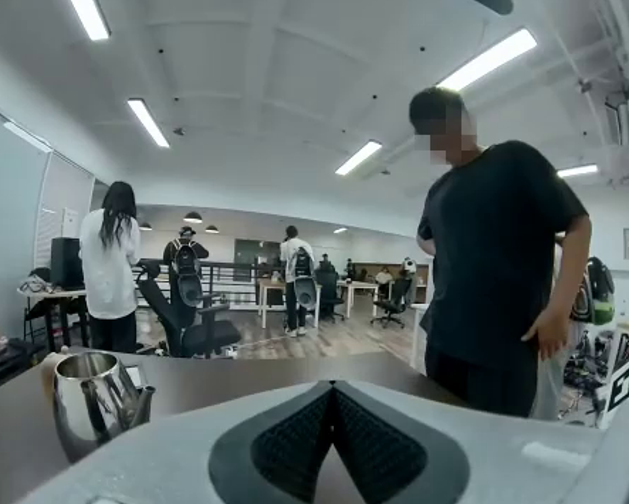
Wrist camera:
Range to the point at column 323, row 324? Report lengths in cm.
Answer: 383.9 centimetres
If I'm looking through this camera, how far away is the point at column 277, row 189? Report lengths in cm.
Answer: 469.5 centimetres
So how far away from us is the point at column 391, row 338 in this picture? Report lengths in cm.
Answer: 313.3 centimetres
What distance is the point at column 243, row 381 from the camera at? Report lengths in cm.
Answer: 51.9 centimetres
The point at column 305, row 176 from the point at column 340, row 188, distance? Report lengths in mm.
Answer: 867 millimetres
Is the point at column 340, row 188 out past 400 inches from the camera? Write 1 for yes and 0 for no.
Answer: 0
